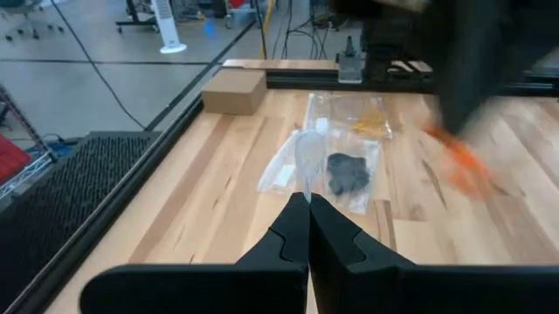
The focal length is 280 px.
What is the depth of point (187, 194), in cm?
41.0
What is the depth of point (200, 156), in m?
0.48
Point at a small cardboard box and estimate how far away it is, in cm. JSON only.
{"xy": [233, 92], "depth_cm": 54.9}
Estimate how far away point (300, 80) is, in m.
0.65
